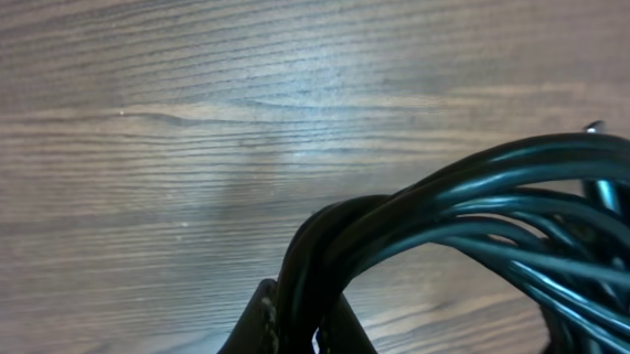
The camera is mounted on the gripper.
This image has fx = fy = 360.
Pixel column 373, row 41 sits 261 mm from the camera.
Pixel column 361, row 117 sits 263 mm from the camera.
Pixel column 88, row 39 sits 236 mm from the camera.
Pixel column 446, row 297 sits 282 mm from the camera.
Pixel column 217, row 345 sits 261 mm from the camera.
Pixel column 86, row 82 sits 237 mm from the camera.
